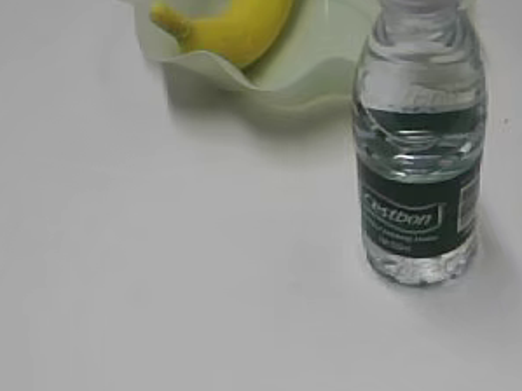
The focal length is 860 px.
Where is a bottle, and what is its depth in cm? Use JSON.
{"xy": [419, 98], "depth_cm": 34.2}
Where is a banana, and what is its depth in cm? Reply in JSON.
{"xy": [238, 34], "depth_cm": 50.7}
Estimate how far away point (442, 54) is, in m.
0.333
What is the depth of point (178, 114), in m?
0.518
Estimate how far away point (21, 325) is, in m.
0.426
